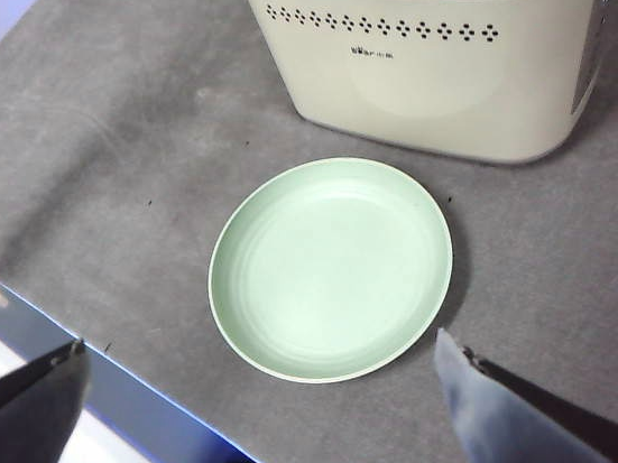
[request] fingertips to the plate at pixel <332, 269> under 10 cm?
[A] No
[B] Yes
[reply] A
